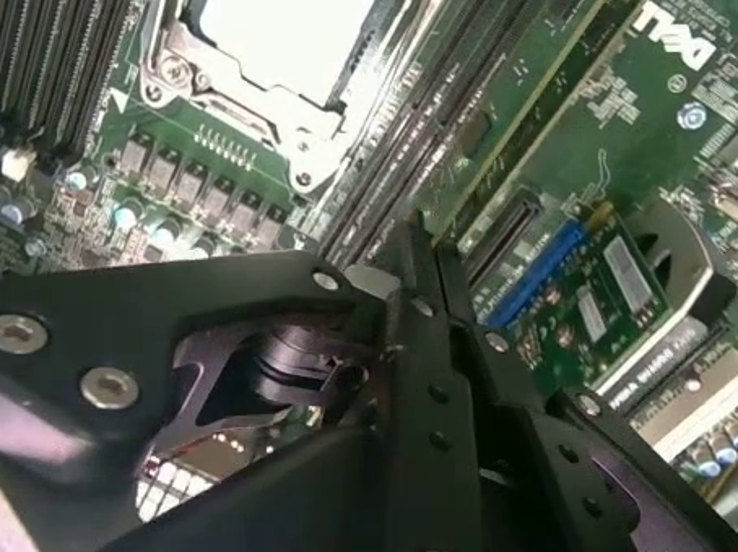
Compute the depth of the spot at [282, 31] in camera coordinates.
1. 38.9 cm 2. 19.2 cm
2
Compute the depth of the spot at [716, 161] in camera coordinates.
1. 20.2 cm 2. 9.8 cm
1
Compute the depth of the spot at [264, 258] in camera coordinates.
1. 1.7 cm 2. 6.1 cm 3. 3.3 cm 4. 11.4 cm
4
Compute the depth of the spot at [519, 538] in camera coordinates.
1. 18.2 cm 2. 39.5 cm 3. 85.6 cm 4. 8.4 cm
4
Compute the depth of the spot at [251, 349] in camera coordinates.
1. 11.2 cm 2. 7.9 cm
1
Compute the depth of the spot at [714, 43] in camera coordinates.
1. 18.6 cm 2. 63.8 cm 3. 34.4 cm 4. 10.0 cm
1
